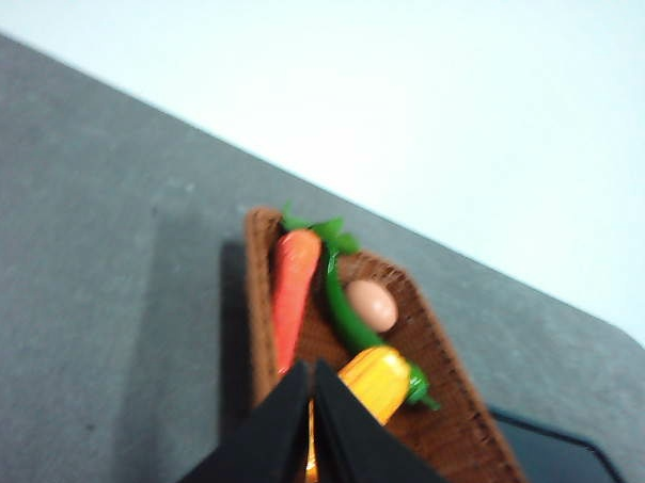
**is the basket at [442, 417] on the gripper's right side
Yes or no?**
yes

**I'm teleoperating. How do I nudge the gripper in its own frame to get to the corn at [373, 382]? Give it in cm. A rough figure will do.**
Move the gripper 4 cm right, 13 cm down and 18 cm forward.

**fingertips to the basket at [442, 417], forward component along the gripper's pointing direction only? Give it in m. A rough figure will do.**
That'd be 0.21 m.

